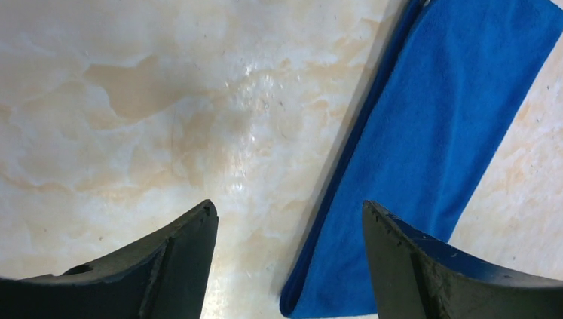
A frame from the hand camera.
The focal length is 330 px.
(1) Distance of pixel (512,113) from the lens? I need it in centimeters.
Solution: Close to 29.6 cm.
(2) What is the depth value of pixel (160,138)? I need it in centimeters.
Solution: Its depth is about 17.0 cm.
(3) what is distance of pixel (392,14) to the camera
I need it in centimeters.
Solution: About 20.7 cm.
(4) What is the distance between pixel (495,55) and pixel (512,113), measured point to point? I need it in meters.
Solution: The distance is about 0.071 m.
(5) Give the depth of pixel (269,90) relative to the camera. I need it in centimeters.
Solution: Looks like 18.8 cm.
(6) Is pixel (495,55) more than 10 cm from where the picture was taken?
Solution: yep
